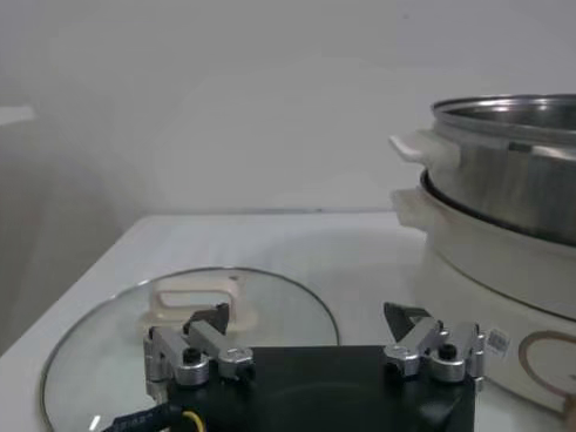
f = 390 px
Of the spot at pixel (379, 187) and the spot at pixel (495, 373), the more distant from the viewpoint is the spot at pixel (379, 187).
The estimated depth of the spot at pixel (183, 115) from the camera is sixty-six centimetres.
The spot at pixel (422, 26) is at a depth of sixty centimetres.
